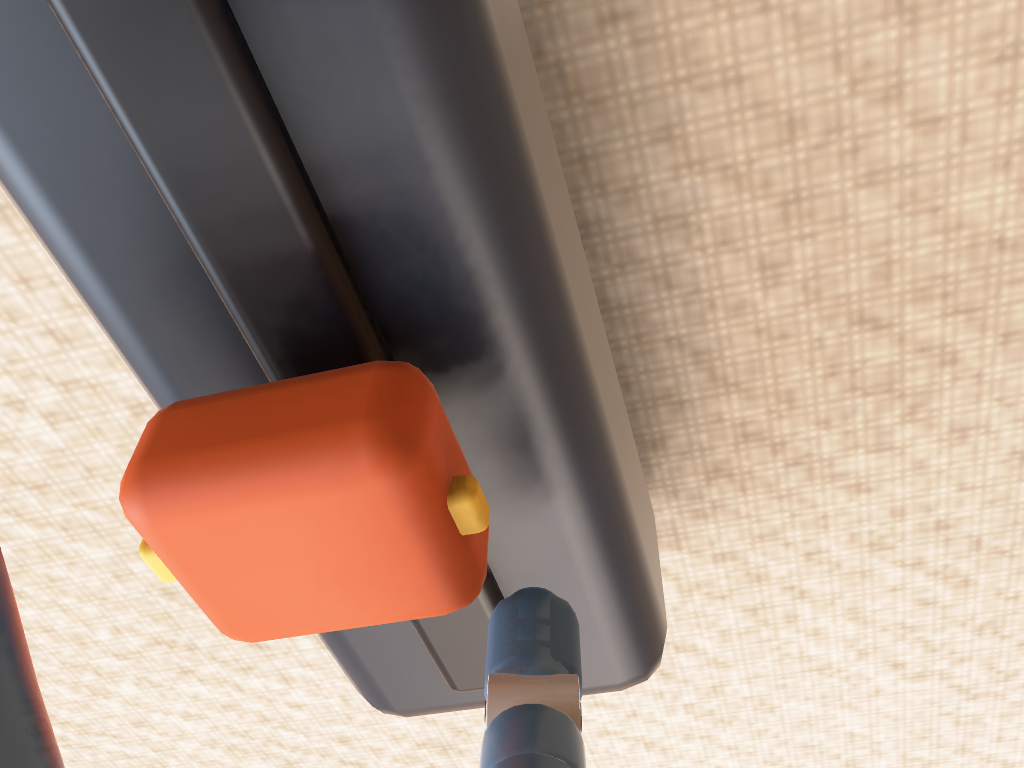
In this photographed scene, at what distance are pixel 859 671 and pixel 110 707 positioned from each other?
310mm

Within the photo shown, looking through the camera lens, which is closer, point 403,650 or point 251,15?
point 251,15

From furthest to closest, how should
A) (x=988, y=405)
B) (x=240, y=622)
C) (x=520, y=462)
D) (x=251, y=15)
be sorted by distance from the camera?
(x=988, y=405)
(x=520, y=462)
(x=240, y=622)
(x=251, y=15)

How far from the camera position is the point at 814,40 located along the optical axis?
0.205 m

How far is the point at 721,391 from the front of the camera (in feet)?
0.895

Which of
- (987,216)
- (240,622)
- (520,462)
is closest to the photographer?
(240,622)

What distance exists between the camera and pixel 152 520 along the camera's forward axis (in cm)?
14.4

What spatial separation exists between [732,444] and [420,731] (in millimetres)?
207

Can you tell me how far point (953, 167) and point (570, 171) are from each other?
0.092 m

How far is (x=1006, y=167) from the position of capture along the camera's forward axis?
224mm

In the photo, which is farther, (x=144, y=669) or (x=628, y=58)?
(x=144, y=669)

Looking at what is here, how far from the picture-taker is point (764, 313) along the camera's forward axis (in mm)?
254

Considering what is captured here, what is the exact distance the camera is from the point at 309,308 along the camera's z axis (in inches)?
6.42

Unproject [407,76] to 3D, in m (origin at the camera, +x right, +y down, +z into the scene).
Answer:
(-0.016, -0.046, 0.141)

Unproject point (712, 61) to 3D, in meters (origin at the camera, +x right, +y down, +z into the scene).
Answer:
(0.045, -0.072, 0.209)

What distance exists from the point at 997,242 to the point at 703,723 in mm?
243

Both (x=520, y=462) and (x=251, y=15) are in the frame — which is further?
(x=520, y=462)

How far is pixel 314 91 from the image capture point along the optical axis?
142 mm

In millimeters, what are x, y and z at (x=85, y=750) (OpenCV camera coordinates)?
(-193, 166, 424)

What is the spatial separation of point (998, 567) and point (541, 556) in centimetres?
19.5

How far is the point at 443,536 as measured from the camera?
0.148 meters

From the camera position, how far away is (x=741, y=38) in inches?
8.08
